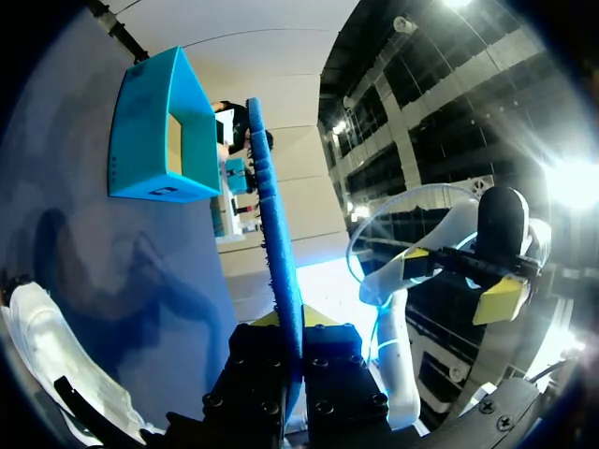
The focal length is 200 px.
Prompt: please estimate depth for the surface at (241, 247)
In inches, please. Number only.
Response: 85.0

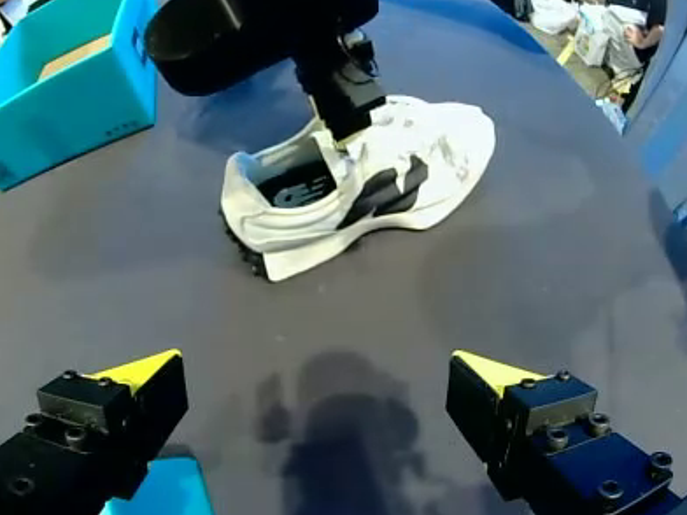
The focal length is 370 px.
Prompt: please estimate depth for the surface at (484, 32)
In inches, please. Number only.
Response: 20.2

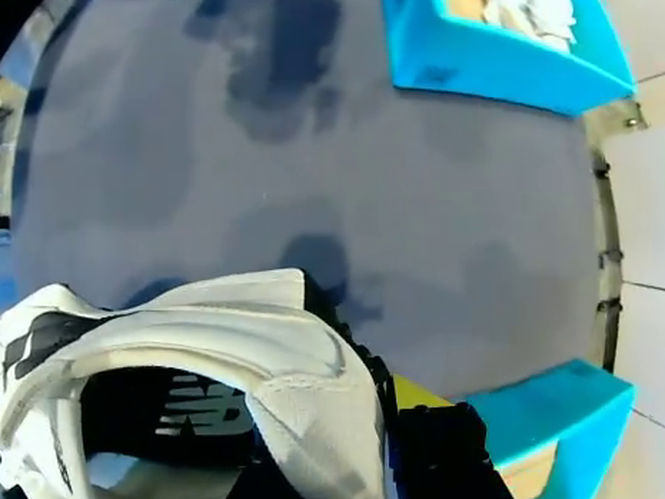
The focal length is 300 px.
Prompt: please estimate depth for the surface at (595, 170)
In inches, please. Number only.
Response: 45.2

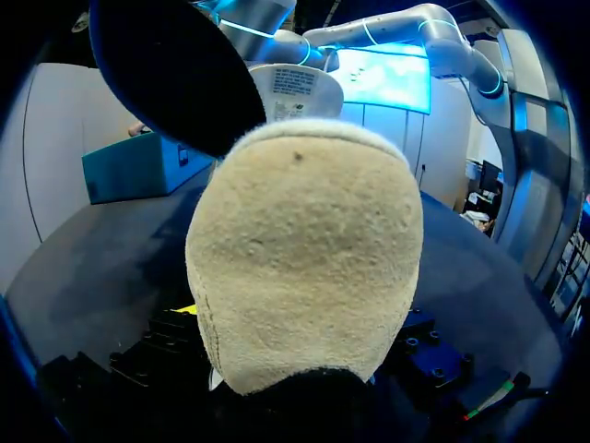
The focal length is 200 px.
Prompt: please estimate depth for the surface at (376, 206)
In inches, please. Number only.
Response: 1.6

